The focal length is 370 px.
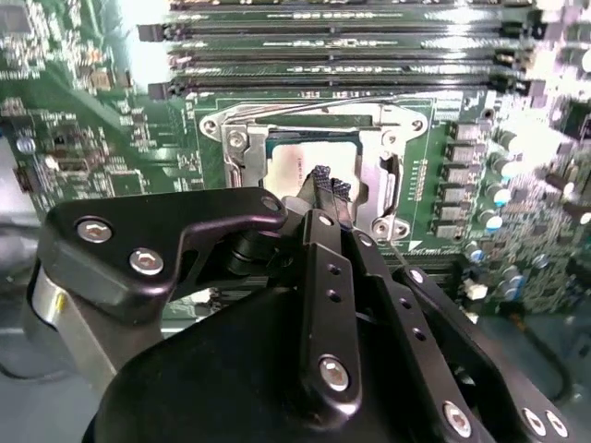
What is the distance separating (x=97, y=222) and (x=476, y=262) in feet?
0.61

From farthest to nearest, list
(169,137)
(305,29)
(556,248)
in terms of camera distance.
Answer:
1. (556,248)
2. (169,137)
3. (305,29)

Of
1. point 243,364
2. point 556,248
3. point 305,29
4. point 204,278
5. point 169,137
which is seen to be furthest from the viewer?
point 556,248

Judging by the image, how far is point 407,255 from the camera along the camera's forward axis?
20.2 cm

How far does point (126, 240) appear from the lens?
7.3 centimetres

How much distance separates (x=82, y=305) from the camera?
0.07 meters

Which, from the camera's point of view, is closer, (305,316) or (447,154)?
(305,316)

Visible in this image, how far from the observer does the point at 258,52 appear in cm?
14.9

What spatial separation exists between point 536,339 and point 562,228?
0.07m

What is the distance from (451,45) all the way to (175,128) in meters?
0.12

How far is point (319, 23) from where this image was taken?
0.471 feet

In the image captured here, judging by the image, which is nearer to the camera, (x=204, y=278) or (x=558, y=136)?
(x=204, y=278)

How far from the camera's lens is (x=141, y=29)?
0.13 m

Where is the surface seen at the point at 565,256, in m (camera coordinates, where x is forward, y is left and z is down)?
(0.203, -0.152, 0.020)

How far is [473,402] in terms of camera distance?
90 mm

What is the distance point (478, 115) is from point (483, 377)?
0.391ft

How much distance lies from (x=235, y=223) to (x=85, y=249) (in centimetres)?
4.0

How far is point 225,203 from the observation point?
0.334 feet

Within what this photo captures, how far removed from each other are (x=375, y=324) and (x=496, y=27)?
0.426 feet

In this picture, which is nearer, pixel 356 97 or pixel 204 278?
pixel 204 278

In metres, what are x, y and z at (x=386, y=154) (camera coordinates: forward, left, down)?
(0.171, -0.043, -0.030)

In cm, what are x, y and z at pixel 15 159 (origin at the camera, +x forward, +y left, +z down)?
(17.3, 13.3, -2.9)

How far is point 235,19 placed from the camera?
14.3 centimetres
